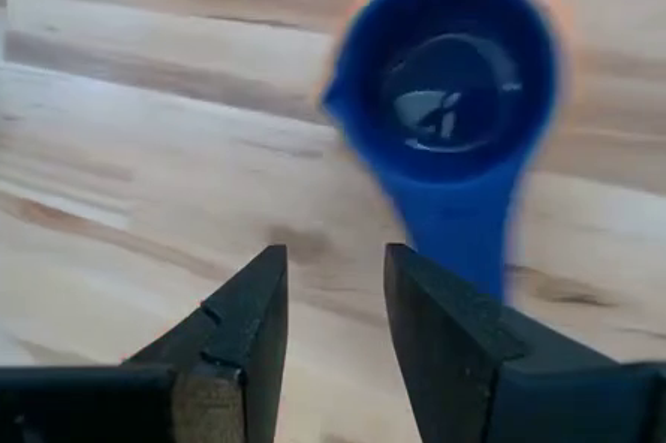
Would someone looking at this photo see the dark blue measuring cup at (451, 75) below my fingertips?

No.

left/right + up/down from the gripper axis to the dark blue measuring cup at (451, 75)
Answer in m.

Go 0.056 meters to the right and 0.025 meters up.

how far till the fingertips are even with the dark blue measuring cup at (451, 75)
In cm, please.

11.4 centimeters or so.

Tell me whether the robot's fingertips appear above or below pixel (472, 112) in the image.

In the image, the robot's fingertips are below pixel (472, 112).

